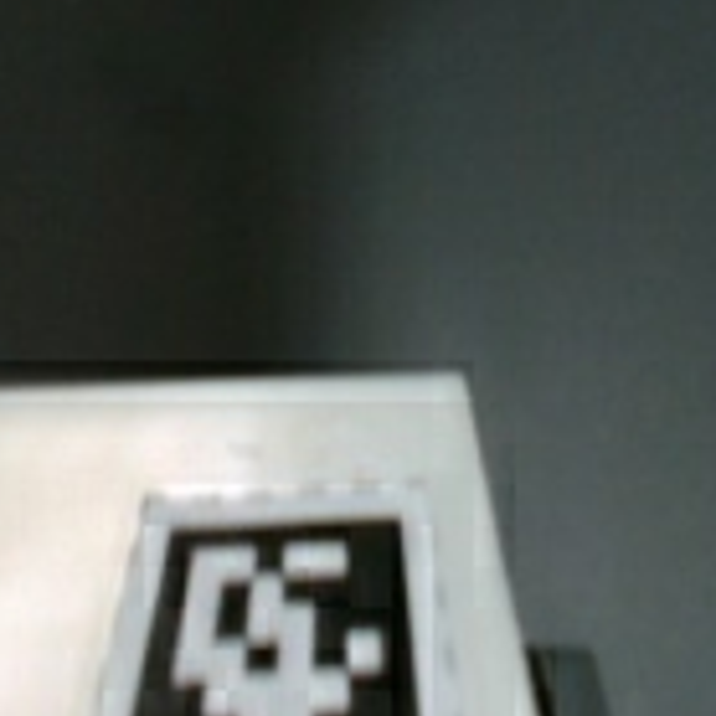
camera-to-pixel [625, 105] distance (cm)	13
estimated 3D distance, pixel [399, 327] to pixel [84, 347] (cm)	5
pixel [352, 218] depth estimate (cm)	13
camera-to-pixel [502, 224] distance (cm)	13
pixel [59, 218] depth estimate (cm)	13
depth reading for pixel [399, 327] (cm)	13
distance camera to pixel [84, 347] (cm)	13
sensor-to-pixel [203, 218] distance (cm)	13
